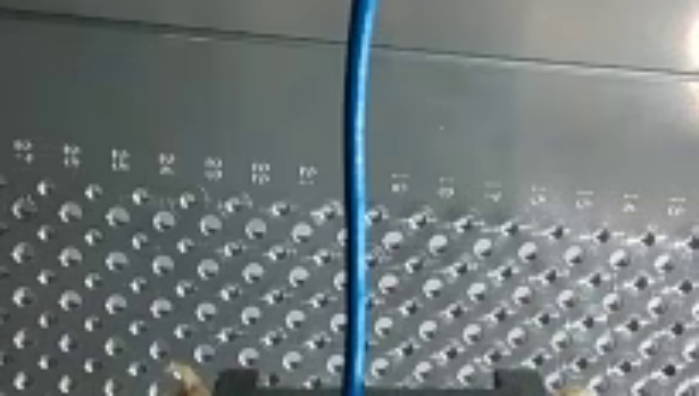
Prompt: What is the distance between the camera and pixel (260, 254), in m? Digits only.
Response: 0.449

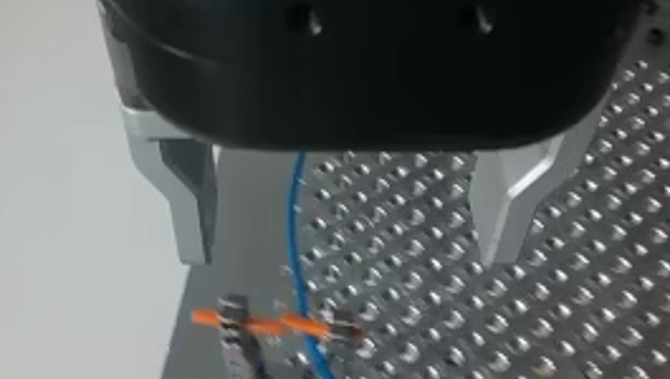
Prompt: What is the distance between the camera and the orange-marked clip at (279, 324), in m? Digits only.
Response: 0.183

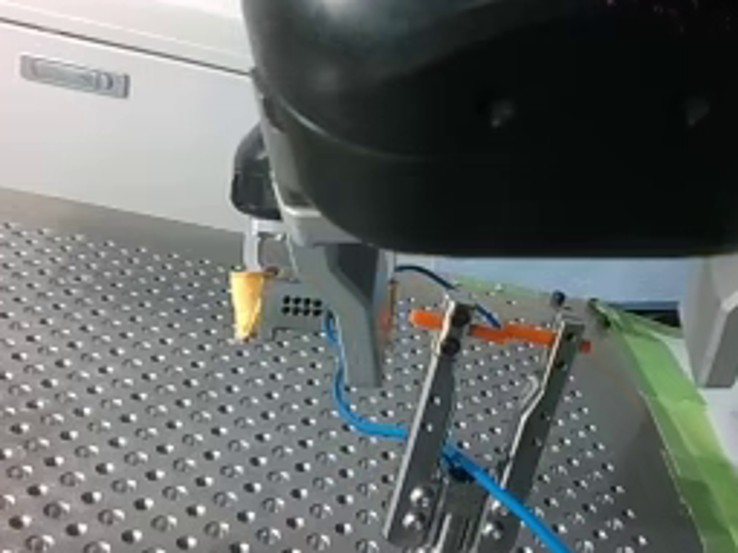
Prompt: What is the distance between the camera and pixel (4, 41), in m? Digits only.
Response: 1.058

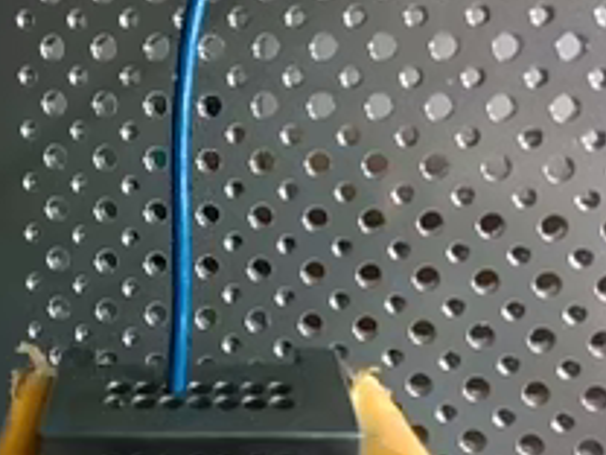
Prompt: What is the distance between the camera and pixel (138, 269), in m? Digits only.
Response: 0.333

